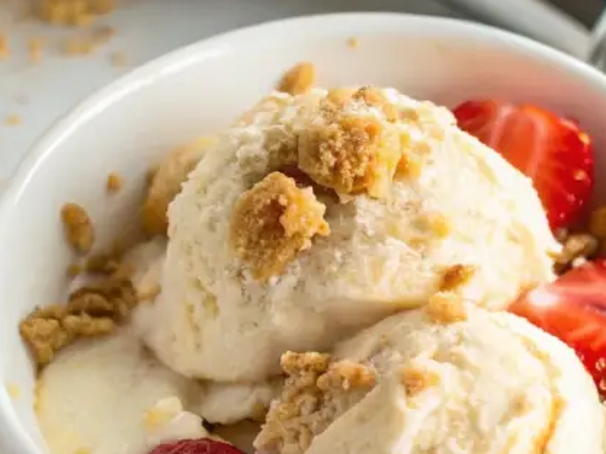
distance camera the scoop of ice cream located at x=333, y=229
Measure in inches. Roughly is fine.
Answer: Its depth is about 15 inches.
